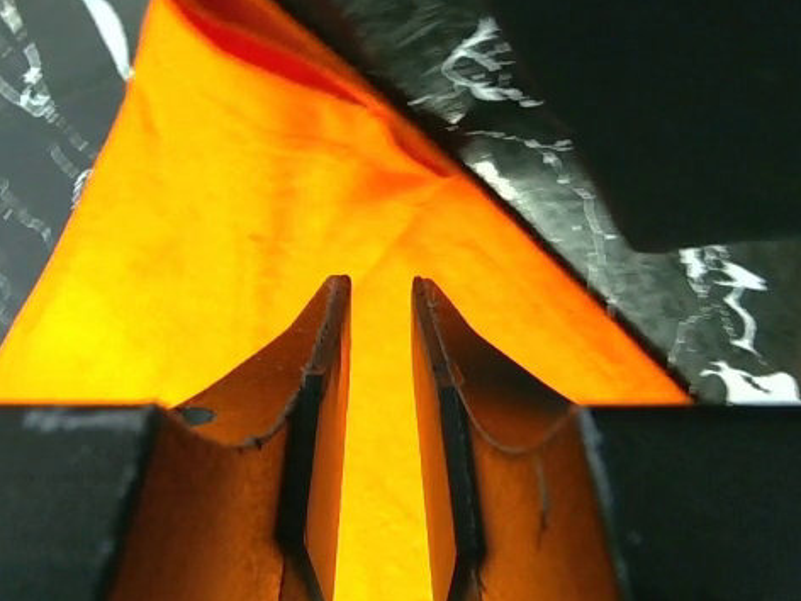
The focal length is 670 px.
With respect to the gripper, is the orange cloth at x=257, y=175 located on the left or on the right?
1: right
2: left
=> 2
How far into the scene is the orange cloth, counting from the camera?
1: 183 millimeters
2: 309 millimeters
=> 1
